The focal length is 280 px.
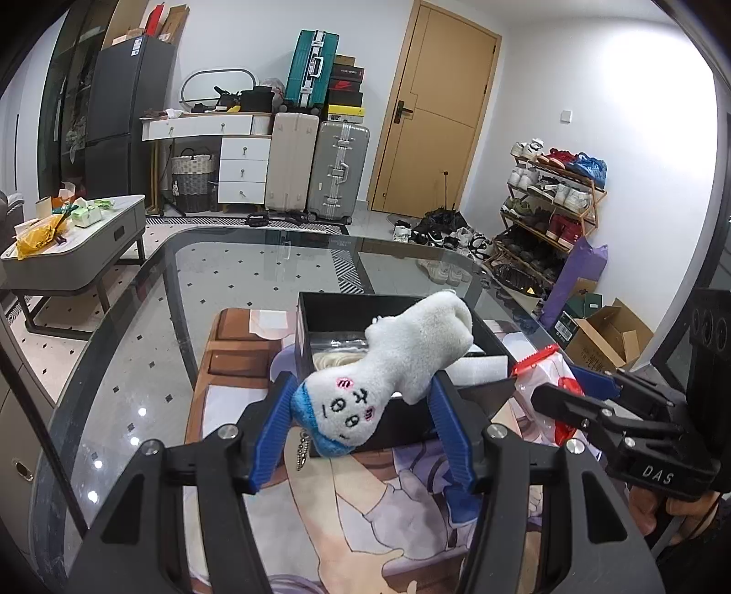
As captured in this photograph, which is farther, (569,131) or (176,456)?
(569,131)

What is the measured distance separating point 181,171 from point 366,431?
2202mm

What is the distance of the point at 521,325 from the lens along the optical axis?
436 millimetres

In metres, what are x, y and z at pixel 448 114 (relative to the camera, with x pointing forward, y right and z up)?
(2.043, 0.767, 1.724)

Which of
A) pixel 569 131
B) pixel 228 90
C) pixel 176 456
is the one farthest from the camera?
pixel 228 90

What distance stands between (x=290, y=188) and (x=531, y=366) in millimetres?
1935

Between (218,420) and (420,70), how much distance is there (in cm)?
268.7

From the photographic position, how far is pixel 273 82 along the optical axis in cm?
149.4

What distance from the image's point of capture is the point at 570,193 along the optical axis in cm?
115.8

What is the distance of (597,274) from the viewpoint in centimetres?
116.9

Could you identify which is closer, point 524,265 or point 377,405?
point 377,405

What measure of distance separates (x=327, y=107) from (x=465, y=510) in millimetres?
2104

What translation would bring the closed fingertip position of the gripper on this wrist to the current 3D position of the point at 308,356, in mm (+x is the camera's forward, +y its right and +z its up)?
(51, -37, 0)

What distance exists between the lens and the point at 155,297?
31.1 centimetres

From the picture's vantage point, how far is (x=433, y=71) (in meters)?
1.767

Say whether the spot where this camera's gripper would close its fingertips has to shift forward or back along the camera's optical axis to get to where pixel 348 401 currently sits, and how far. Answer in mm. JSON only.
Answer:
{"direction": "back", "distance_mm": 27}

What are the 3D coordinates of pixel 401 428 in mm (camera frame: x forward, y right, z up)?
(191, 28, -92)

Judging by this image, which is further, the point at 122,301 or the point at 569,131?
the point at 569,131

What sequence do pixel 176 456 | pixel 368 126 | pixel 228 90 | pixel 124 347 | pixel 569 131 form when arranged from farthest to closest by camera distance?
pixel 368 126
pixel 228 90
pixel 569 131
pixel 124 347
pixel 176 456

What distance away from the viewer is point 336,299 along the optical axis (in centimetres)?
25.3

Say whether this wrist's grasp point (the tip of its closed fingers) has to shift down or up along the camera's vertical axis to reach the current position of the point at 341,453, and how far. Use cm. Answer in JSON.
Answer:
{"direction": "down", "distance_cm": 3.0}

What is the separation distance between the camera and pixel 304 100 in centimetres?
146.0

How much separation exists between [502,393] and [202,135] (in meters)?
2.060

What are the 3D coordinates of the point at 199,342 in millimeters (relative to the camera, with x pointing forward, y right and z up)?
(272, -182, -43)

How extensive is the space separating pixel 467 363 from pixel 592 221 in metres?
1.670

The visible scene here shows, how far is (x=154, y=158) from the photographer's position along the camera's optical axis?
4.808 ft

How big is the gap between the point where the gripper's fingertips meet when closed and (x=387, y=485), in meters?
0.116
